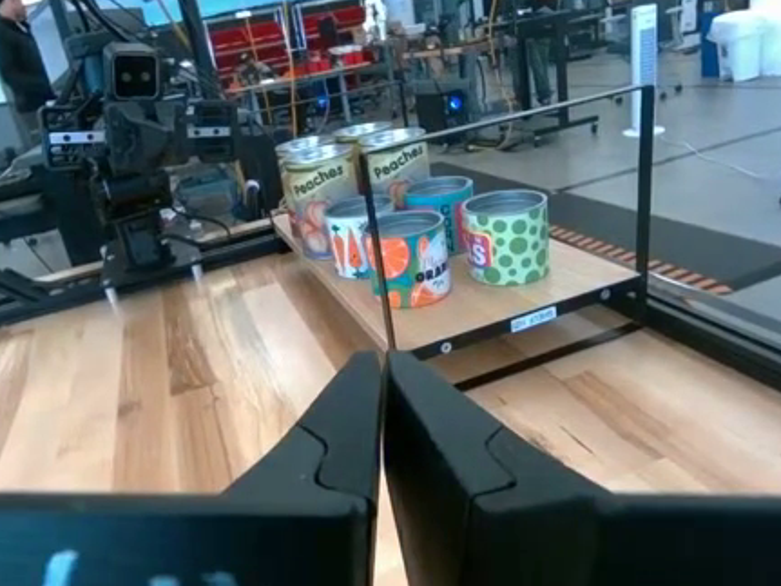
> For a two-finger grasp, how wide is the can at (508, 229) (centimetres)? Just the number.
6.1
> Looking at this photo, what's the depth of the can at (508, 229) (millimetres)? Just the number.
439
